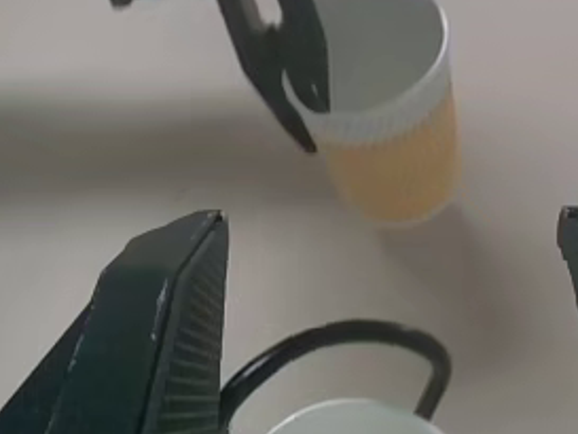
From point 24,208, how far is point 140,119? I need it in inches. 2.8in
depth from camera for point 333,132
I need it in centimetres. 32.3cm
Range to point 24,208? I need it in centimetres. 39.4cm
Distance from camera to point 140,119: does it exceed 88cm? no
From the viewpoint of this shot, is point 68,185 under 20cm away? no
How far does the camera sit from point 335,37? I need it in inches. 13.4in
